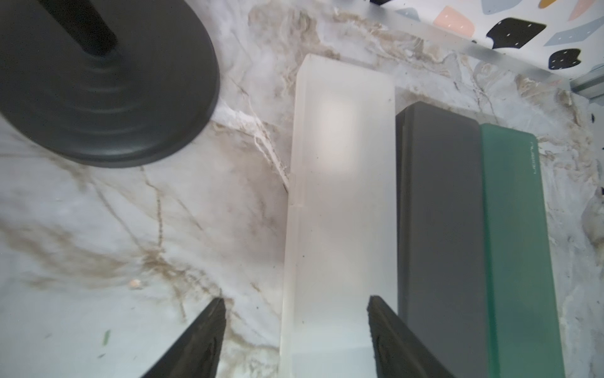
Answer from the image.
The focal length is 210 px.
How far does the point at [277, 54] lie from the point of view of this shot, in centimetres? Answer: 16.2 centimetres
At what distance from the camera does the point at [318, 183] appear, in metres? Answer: 0.134 metres
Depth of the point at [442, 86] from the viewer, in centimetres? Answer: 20.5 centimetres
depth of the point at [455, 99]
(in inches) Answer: 8.2 inches
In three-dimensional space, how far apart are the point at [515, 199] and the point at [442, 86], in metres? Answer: 0.112 metres
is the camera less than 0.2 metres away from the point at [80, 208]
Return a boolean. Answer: true
